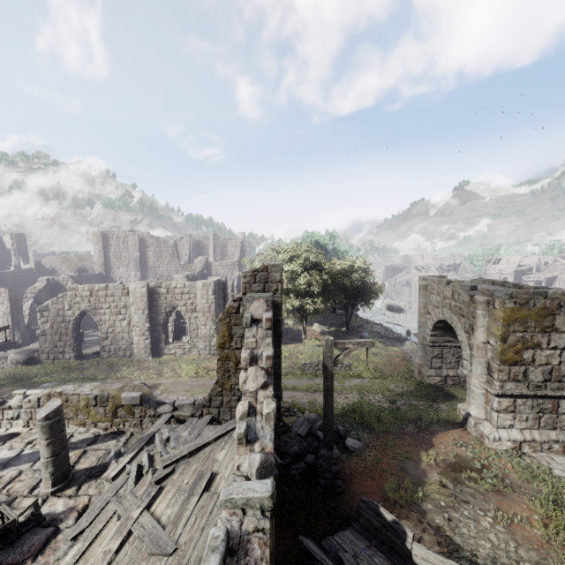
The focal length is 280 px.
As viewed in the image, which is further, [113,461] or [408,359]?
[408,359]

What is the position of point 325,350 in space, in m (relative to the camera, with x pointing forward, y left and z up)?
(8.56, -1.30, -2.07)

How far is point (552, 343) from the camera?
404 inches

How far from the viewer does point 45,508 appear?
22.5 feet

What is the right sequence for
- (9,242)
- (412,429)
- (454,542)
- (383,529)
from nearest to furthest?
(383,529) < (454,542) < (412,429) < (9,242)

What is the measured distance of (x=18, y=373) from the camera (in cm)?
1895

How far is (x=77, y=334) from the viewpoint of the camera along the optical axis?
21.8 m

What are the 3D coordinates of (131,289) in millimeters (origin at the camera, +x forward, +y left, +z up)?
(21141, 11330, -495)

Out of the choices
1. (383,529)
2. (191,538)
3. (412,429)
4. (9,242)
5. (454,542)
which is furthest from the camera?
(9,242)

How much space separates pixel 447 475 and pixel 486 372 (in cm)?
431

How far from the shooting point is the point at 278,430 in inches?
375

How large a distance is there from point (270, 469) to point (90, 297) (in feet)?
71.4

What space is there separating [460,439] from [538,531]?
4.00 meters

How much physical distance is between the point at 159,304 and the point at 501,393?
20993 millimetres

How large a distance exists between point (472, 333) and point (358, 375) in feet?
24.8

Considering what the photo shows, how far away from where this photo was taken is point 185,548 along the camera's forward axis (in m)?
5.27

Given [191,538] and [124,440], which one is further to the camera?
[124,440]

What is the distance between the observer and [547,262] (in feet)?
185

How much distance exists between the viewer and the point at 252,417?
241 inches

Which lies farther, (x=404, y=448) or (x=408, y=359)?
(x=408, y=359)

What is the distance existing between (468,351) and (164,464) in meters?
12.3

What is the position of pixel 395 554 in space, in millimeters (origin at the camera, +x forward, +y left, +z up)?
(6090, -2426, -5871)

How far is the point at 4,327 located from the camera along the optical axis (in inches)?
529
